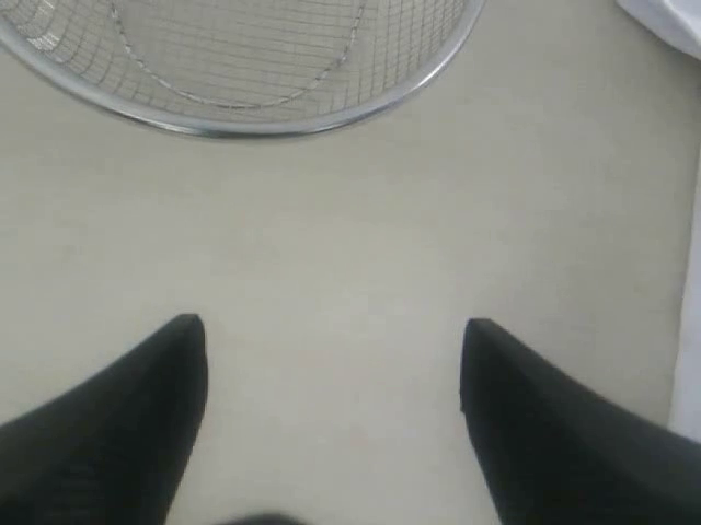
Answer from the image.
1. Which one's nearer, the point at (674, 462) or the point at (395, 441)?
It's the point at (674, 462).
2. Is the camera closer to the point at (565, 439) than to the point at (280, 35)?
yes
3. From this vantage point, how far off is the point at (410, 336) (mm)?
Roughly 217 millimeters.
4. Give me the depth of the point at (187, 203). (Unit: mm)
About 223 millimeters.
5. What depth would a depth sensor at the camera report for the point at (303, 69) (mm)?
Approximately 246 millimeters.
